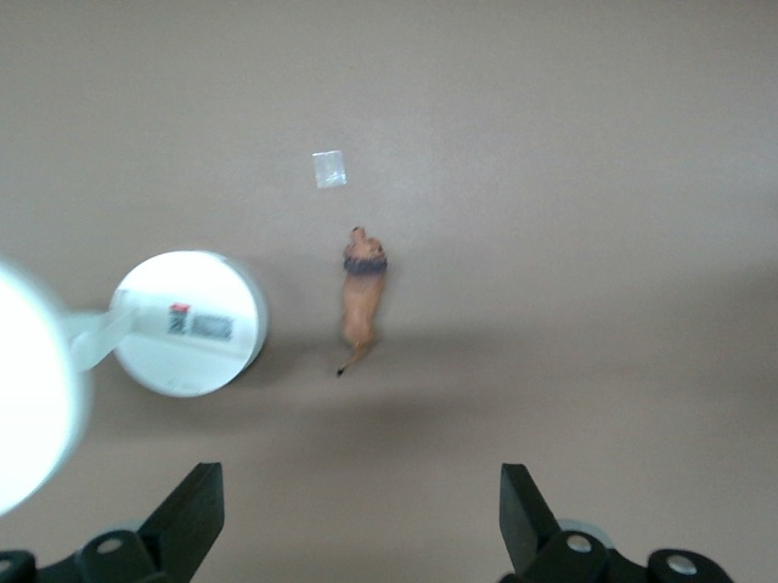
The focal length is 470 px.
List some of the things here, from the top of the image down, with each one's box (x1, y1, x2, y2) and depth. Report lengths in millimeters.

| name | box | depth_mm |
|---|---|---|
| clear plastic square | [312, 151, 346, 188] | 401 |
| brown lion figurine | [337, 227, 388, 377] | 338 |
| white desk lamp | [0, 251, 269, 515] | 384 |

